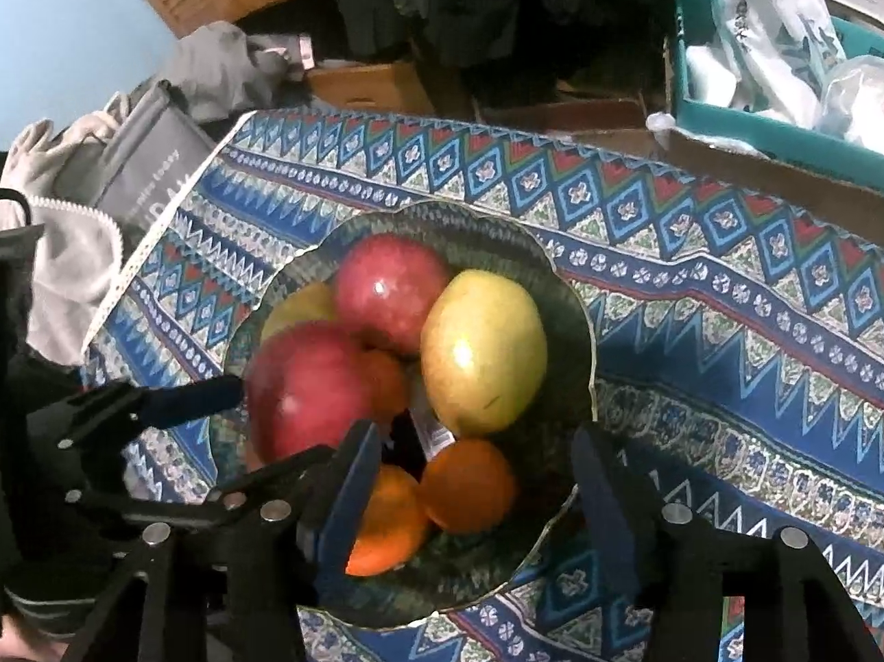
Tell me whether the teal crate seen at <711, 120> needs to go down or up in the image to reach the fruit seen at <483, 343>. Format: JSON Answer: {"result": "down"}
is a 10 cm opening between the fingers wide enough for the fruit seen at <483, 343>? Format: JSON Answer: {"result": true}
What horizontal direction, left or right, takes the teal crate seen at <711, 120> to the orange seen at <467, 486> in this picture? Format: JSON Answer: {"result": "left"}
Keeping the fruit seen at <483, 343> where it is, which way must the teal crate seen at <711, 120> be moved to reach it, right or left? Format: JSON Answer: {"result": "left"}
Is the orange seen at <467, 486> to the left or right of the red apple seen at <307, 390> in the image? Format: JSON Answer: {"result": "right"}
Imagine the robot picked up the teal crate seen at <711, 120> and placed it at the red apple. Would it have moved the object closer to the camera or farther from the camera? Format: JSON Answer: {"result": "closer"}
